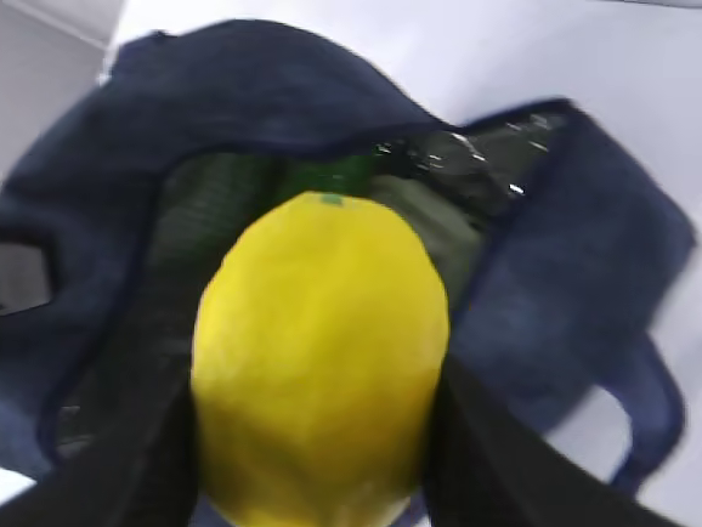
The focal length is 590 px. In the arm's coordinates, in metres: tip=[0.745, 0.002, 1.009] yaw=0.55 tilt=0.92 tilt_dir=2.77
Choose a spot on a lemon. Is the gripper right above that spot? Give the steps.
Lemon: pixel (321, 366)
Spot straight below the gripper: (584, 413)
Offset right in the picture ≈ 0.020 m (measured in the arm's xy plane; from this camera angle, the point appears left of the landing spot)
Offset up in the picture ≈ 0.003 m
Picture right, in the arm's axes = (cos(yaw), sin(yaw)) = (cos(0.55), sin(0.55)) = (0.853, 0.523)
Picture up, in the arm's axes = (-sin(yaw), cos(yaw)) = (-0.523, 0.853)
Move = offset right × picture right + offset up × picture up = 0.020 × (0.853, 0.523) + 0.003 × (-0.523, 0.853) = (0.015, 0.013) m
Goal = tip + move = (0.745, 0.002) + (0.015, 0.013) = (0.760, 0.015) m
Distance to move = √(0.015² + 0.013²) = 0.01985 m
Lined up (within 0.02 m)? 0.01985 < 0.02, so yes
